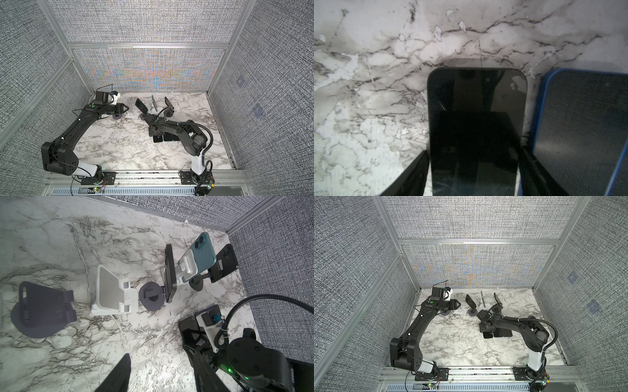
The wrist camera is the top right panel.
You're looking through the wrist camera. How would you move to aim straight at the blue-edged phone at x=582, y=126?
0.090 m to the right / 0.029 m up
How much do the fingers need to go left or right to get in line with the black phone at x=477, y=94?
0.009 m to the right
After going 0.02 m forward, am I still short of the black phone at x=477, y=94?
No
